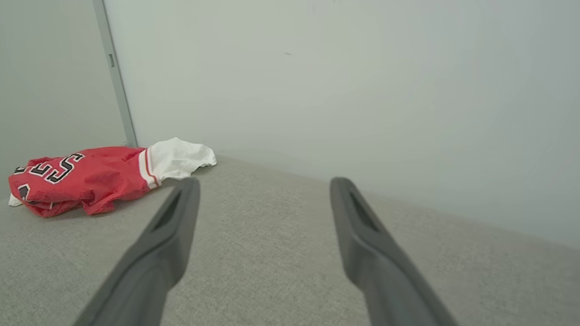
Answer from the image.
How far does the surface at column 110, row 133 sit from the surface at column 423, row 61?
35.5 inches
I'm trying to tell which is farther from the camera, the surface at column 213, row 202 or the surface at column 159, row 295.
the surface at column 213, row 202
Estimate the camera's range to the surface at column 110, row 133.
39.1 inches
Which of the surface at column 79, row 59 or the surface at column 423, row 61 is the shorter distance from the camera?
the surface at column 423, row 61
Quick one: depth of the surface at column 15, row 234?
14.5 inches
In this picture, how far from the camera is the surface at column 46, row 241?
13.7 inches
Can you estimate how far the surface at column 159, row 295 is from the surface at column 15, row 234?
16.9 inches
